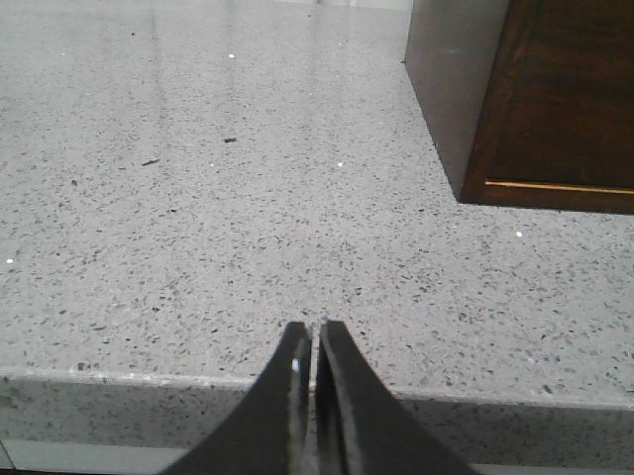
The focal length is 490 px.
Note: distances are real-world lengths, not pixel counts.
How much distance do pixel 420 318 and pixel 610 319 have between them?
0.078 meters

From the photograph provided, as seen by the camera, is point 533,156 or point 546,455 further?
point 533,156

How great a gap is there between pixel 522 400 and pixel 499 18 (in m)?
0.158

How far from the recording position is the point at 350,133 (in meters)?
0.334

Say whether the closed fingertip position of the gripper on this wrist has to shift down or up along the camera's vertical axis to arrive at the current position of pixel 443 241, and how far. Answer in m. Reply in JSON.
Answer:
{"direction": "up", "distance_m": 0.021}

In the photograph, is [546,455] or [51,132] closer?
[546,455]

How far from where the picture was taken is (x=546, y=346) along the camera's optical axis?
18.5cm

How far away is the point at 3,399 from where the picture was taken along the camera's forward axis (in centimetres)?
16.9

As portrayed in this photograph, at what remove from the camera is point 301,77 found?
16.66 inches

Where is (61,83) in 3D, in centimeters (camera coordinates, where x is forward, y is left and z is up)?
(38.0, 19.7, 10.4)

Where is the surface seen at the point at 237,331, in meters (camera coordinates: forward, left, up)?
(0.184, 0.030, -0.043)

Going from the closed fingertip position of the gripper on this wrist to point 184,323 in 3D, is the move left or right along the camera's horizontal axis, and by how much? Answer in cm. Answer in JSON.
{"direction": "left", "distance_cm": 5.0}

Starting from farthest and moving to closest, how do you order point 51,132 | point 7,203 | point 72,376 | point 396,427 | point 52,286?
point 51,132
point 7,203
point 52,286
point 72,376
point 396,427

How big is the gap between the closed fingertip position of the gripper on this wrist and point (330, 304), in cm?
8.2

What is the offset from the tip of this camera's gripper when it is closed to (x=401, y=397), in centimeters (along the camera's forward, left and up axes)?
(4.9, -2.9, -2.7)

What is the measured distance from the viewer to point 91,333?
0.180m

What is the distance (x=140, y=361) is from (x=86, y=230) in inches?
3.44

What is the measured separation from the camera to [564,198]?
10.10 inches

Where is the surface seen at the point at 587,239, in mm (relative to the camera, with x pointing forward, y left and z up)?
(243, -133, -11)

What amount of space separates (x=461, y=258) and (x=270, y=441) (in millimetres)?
175

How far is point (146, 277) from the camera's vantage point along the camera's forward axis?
0.205 m

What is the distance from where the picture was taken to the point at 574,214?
0.852 feet

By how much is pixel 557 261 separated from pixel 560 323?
42mm

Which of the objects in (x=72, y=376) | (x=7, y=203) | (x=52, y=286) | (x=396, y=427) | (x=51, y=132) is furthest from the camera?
(x=51, y=132)

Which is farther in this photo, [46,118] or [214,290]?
[46,118]

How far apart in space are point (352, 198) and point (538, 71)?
107 mm

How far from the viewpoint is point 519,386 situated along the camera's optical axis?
17.0 cm
